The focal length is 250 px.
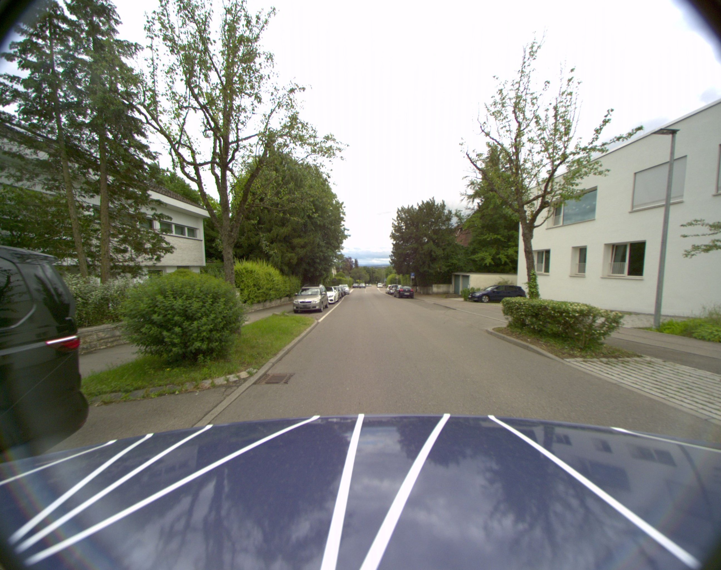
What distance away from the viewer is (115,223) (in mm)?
8278

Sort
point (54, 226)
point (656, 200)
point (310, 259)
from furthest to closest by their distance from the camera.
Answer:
point (310, 259)
point (656, 200)
point (54, 226)

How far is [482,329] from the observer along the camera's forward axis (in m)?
9.05

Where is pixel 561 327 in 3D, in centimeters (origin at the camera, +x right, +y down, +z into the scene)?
(448, 89, 570)

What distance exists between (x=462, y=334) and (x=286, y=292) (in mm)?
15125

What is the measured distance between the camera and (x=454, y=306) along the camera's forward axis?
17.3 meters

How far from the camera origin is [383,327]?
30.9 feet

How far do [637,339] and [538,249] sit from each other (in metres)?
14.3

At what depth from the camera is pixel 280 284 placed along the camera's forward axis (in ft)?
58.5

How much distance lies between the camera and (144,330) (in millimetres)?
3861

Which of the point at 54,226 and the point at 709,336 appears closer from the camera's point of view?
the point at 709,336

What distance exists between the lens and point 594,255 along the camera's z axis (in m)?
14.8

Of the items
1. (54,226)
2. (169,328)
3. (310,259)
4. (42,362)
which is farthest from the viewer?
(310,259)

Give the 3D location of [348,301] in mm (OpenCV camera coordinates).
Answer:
(-1256, 1317, 23745)

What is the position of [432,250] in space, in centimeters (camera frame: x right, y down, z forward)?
(961, -509, 3435)

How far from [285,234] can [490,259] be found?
21252 mm

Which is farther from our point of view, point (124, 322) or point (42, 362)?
point (124, 322)

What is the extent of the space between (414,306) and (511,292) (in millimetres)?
7918

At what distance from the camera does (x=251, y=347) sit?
19.6 feet

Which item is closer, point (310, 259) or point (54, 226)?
point (54, 226)

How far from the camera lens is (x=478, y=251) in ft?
103

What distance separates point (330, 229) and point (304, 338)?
2051 centimetres

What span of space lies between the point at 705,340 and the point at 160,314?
12165mm
